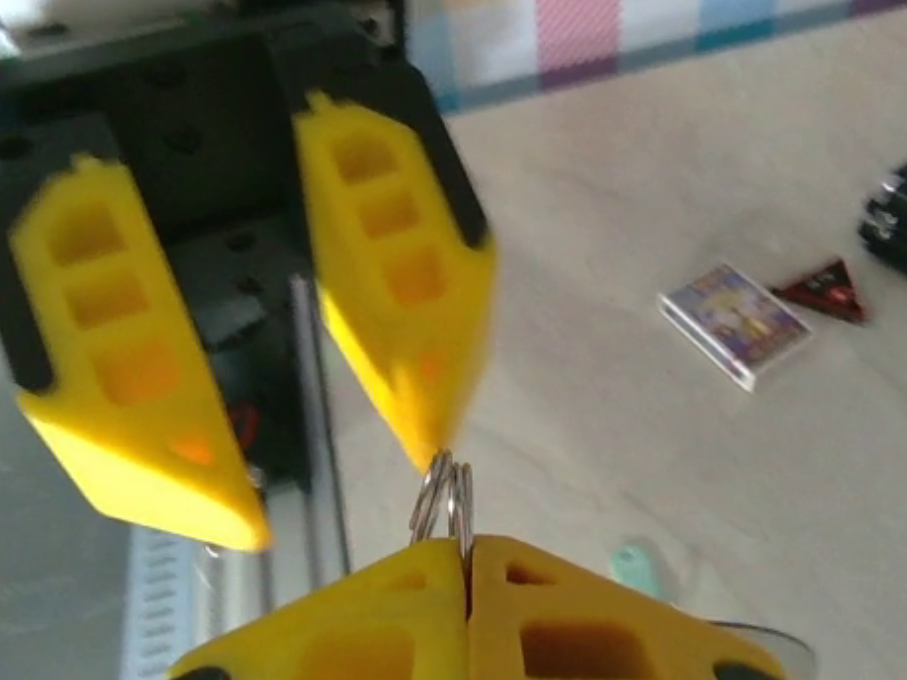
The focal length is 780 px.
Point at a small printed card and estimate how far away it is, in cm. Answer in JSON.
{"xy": [736, 319], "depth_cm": 52.0}
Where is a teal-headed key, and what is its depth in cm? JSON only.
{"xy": [639, 564], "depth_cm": 43.8}
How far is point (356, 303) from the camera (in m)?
0.132
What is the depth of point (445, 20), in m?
0.741
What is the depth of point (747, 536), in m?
0.441
